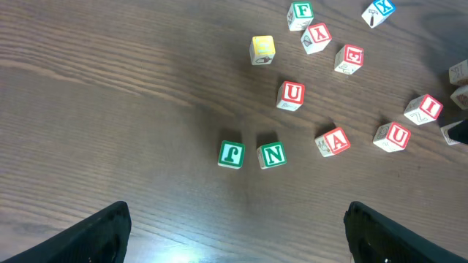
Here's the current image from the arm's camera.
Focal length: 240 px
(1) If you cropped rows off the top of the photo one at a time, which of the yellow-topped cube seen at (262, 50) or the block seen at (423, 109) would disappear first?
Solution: the yellow-topped cube
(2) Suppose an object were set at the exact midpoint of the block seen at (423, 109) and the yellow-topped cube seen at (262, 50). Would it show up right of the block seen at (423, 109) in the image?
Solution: no
